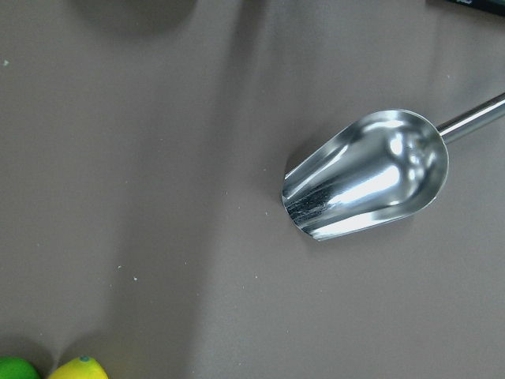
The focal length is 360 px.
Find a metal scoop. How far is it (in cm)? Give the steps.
Location: (379, 171)
Edges: (383, 111), (412, 213)
Size in the image = √((412 - 383)² + (213 - 111)²) = 106 px
Actual size ≈ 9.7 cm
Depth = focal length × actual size / size in the image = 360 × 9.7 / 106 = 32.9 cm
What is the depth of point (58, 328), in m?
0.357
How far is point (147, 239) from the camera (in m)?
0.357
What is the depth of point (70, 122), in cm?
35.6
